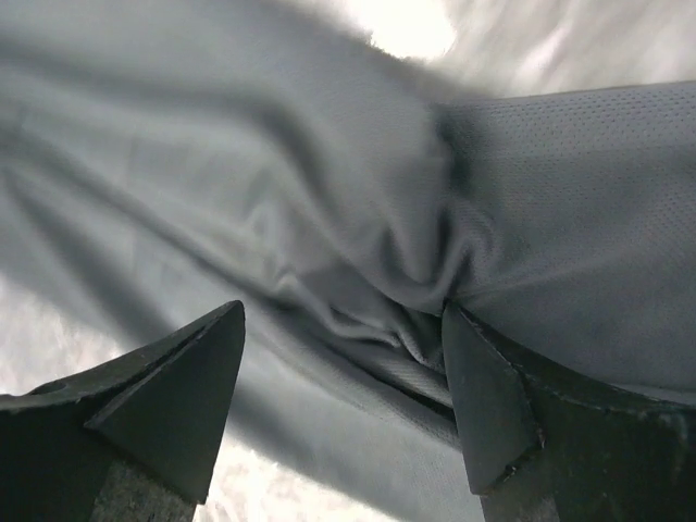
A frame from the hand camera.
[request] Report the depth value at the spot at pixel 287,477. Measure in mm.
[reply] 247mm
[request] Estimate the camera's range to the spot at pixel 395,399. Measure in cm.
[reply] 16.8cm
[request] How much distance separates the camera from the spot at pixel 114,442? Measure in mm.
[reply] 70mm
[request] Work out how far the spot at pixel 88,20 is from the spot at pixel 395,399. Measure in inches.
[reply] 7.4in
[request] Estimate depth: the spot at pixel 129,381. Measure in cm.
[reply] 7.9cm
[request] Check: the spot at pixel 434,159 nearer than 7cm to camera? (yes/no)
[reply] no
